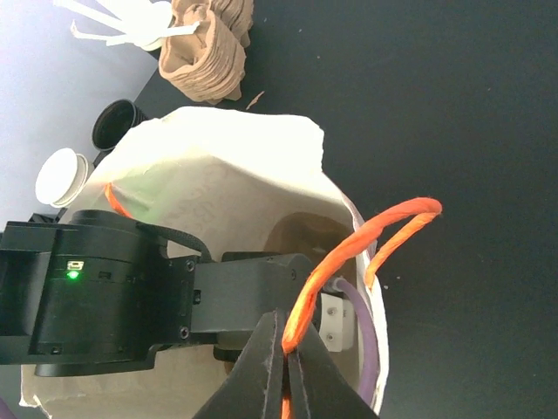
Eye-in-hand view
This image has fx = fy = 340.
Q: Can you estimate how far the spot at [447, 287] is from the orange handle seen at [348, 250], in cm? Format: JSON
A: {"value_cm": 32.4}
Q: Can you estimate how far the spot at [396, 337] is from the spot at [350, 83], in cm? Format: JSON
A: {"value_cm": 34.3}
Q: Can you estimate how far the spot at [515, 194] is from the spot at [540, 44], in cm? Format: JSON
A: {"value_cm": 18.8}
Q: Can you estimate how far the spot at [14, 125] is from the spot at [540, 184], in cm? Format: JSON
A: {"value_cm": 81.7}
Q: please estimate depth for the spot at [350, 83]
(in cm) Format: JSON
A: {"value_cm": 48.9}
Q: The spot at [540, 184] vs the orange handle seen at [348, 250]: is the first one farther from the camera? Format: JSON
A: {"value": true}
